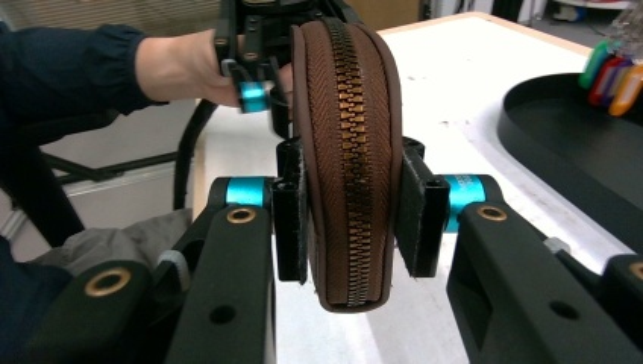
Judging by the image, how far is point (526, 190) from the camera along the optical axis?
264mm

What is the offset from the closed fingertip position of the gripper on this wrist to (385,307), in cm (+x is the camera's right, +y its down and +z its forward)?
(3.2, 6.9, 9.2)

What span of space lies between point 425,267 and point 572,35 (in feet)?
9.236

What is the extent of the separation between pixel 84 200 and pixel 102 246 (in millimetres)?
1159

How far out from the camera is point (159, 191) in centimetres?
129.6

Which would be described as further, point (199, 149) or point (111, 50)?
point (199, 149)

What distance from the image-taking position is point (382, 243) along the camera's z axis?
10.4 cm

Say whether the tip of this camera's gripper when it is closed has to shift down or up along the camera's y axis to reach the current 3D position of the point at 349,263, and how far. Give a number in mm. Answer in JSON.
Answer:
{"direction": "down", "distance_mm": 17}

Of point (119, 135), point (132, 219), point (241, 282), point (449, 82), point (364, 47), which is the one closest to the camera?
point (241, 282)

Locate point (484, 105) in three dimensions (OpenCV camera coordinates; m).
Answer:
(0.186, -0.088, 0.371)

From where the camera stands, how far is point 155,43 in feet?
1.013

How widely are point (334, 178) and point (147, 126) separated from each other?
1.807m

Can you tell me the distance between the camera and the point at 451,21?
60.5 centimetres

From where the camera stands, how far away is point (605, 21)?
2255 millimetres

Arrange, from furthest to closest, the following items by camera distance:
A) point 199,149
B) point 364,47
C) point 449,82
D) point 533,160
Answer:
point 449,82, point 199,149, point 533,160, point 364,47

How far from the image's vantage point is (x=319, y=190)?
0.096 m

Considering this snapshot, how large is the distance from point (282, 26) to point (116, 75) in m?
0.196

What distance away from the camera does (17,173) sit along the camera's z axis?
0.394 metres

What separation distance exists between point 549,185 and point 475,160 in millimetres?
61

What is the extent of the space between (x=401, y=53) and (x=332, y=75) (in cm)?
47.1

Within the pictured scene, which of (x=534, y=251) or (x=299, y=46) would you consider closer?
(x=534, y=251)

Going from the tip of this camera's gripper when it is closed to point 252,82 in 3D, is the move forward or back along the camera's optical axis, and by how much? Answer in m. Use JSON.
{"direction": "forward", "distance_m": 0.067}

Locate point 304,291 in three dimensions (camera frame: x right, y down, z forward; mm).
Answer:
(-11, 73, 220)

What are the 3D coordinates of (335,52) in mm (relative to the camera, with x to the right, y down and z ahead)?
(5, -38, 95)

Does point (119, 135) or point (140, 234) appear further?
point (119, 135)

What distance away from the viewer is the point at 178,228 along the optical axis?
393 mm

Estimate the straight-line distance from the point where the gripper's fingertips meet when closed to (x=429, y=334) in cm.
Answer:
12.2
